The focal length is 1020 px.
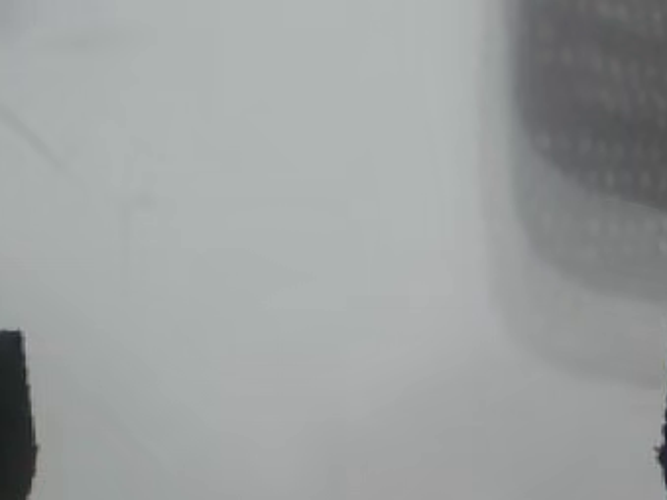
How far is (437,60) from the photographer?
0.29 meters

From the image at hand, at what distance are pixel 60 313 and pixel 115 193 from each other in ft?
0.13

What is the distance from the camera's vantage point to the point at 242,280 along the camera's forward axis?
1.013 feet

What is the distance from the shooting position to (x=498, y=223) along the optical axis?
30.7 centimetres

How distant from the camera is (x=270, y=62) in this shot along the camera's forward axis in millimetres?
290

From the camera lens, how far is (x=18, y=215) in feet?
0.98

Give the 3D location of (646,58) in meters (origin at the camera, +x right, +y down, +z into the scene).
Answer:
(0.092, -0.057, 0.295)

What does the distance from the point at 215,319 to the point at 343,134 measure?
6.9 centimetres

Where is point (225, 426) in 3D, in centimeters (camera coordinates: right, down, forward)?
(-3.3, 5.4, 32.2)

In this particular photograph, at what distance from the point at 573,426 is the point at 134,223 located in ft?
0.50

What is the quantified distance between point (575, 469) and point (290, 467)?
0.09 m

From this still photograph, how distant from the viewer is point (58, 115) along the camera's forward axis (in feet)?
0.95

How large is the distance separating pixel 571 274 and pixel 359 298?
0.07 meters

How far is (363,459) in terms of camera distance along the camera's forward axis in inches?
12.92

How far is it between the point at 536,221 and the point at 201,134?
0.10m

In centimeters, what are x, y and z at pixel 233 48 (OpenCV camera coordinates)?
(-2.9, -5.8, 28.8)

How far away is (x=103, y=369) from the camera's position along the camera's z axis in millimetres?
314

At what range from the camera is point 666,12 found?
0.29m
